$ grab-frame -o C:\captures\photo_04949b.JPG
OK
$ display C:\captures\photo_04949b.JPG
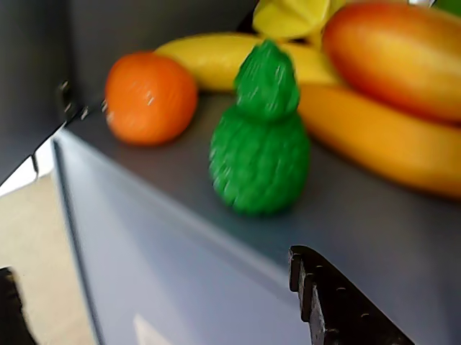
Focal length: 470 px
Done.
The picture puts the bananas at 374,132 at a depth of 23 centimetres.
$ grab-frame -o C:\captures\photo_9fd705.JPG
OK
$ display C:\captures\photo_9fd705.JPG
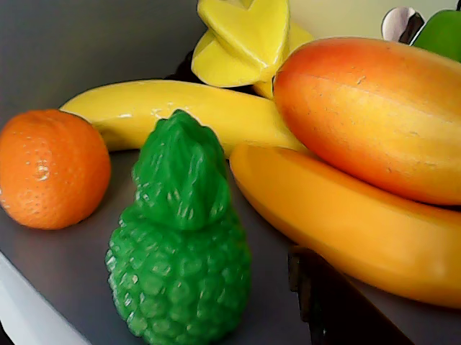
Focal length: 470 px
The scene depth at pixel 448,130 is 15 centimetres.
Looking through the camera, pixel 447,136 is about 15 centimetres away.
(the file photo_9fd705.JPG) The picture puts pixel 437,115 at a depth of 15 centimetres.
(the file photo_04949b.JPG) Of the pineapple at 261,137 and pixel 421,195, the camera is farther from pixel 421,195.
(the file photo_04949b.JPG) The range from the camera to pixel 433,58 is 20 centimetres.
